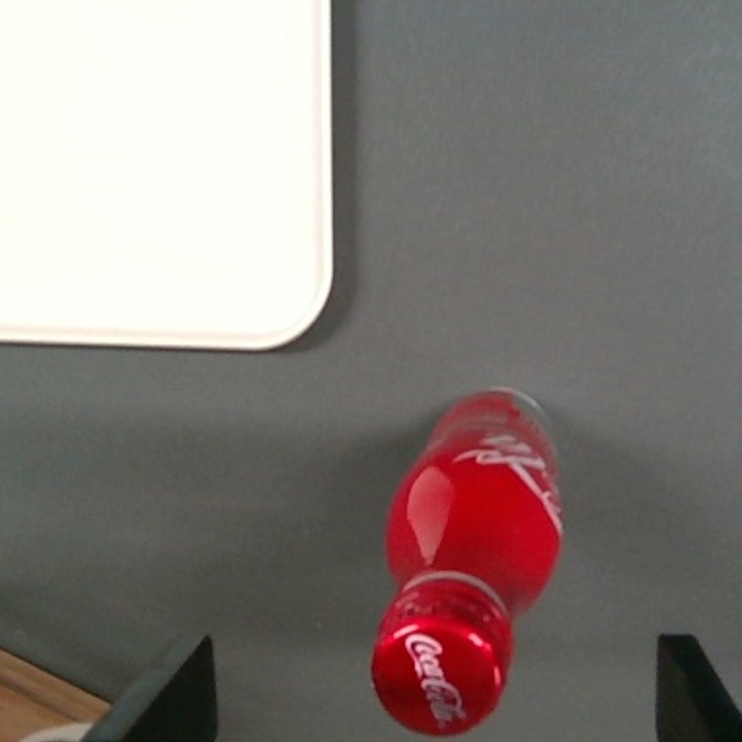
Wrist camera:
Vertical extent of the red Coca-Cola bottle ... 0.180 m.
